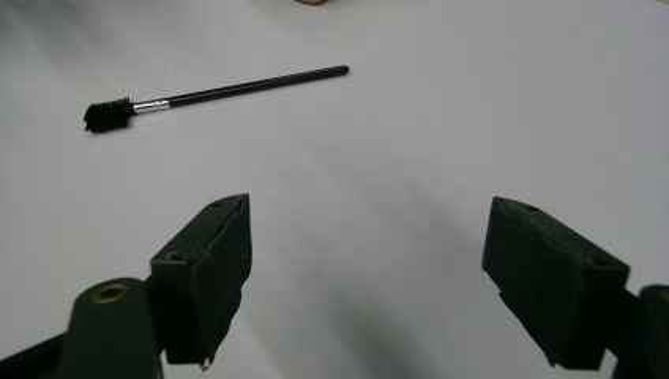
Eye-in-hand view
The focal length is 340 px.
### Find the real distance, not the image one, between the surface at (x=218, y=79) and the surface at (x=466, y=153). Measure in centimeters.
16.2 cm.

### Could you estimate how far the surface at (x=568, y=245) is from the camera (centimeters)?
7.0 cm.

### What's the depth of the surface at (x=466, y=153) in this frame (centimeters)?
18.8 cm.

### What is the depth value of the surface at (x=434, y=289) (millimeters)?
150 mm.

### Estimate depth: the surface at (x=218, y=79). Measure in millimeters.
225 mm.

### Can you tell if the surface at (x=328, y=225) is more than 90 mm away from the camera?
Yep.

